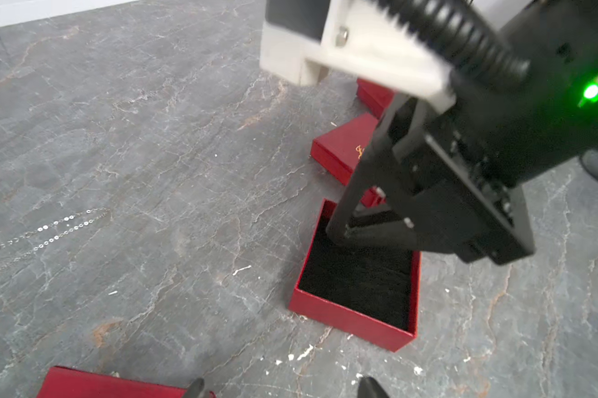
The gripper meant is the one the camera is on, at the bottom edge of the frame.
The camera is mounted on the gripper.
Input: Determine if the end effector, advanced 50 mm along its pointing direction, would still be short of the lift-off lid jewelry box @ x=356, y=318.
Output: Yes.
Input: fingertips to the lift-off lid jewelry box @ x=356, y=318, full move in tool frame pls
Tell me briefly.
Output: Go 49 mm right, 61 mm down and 90 mm forward.
